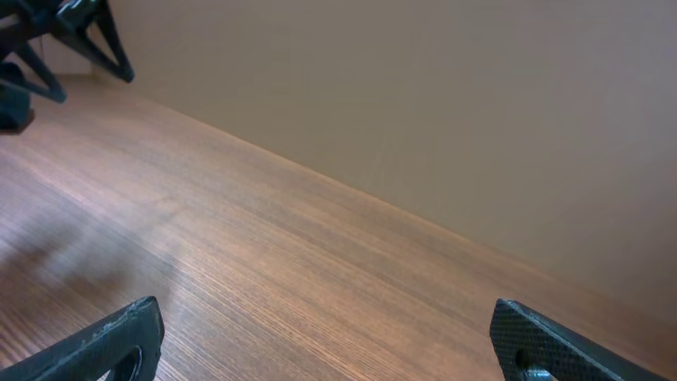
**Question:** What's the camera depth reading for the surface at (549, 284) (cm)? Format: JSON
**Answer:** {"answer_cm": 52}

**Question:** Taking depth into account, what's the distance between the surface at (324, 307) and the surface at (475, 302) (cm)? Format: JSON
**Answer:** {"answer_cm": 21}

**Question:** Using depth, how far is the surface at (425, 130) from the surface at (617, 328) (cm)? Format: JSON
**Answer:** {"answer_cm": 39}

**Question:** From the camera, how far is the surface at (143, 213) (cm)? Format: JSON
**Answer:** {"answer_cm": 43}

